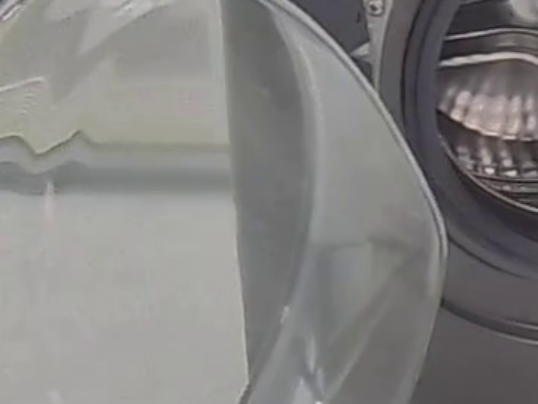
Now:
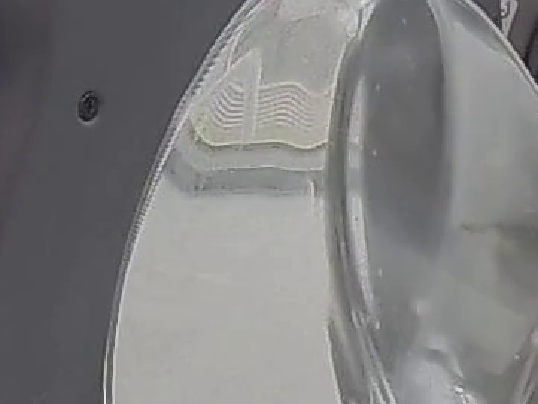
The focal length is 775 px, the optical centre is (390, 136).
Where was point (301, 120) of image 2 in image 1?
[46, 121]
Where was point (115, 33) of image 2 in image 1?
out of view
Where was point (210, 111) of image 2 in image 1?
out of view
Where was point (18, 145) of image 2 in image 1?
out of view
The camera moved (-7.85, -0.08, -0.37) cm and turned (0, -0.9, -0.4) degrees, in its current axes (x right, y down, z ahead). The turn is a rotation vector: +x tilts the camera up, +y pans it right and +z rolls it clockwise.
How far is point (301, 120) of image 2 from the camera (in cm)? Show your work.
In image 1: (46, 121)
Lens distortion: too large to triangulate
Depth by eye ≈ 24.0 cm
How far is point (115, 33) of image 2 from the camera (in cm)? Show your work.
In image 1: out of view, so can't triangulate
Depth by eye ≈ 19.0 cm
